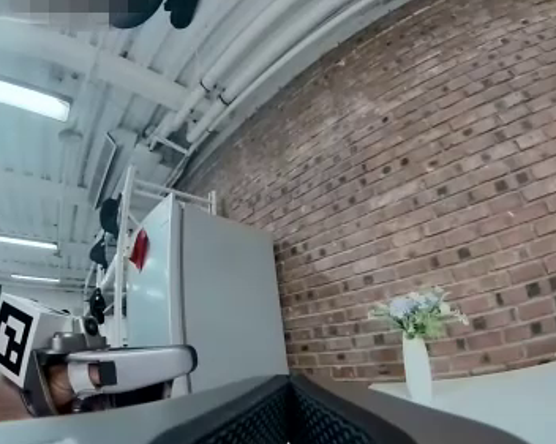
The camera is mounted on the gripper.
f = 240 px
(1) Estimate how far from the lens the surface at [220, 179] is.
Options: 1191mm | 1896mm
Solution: 1896mm
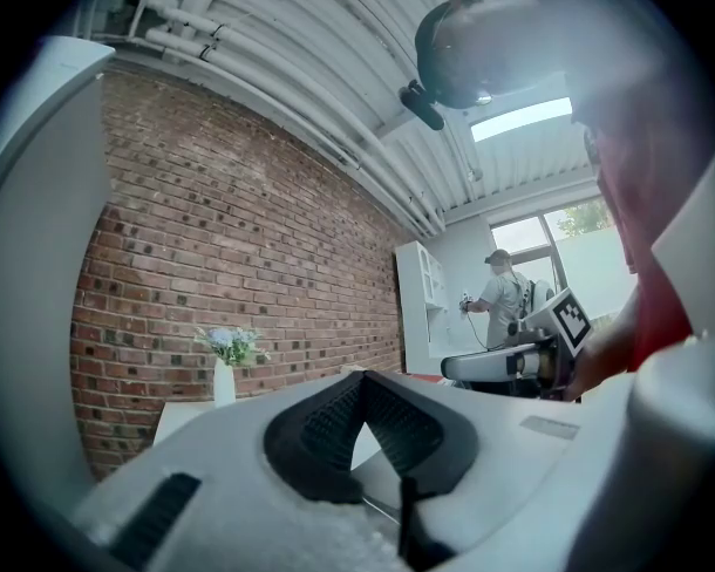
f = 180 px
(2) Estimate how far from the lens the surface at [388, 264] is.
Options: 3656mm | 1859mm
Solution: 1859mm
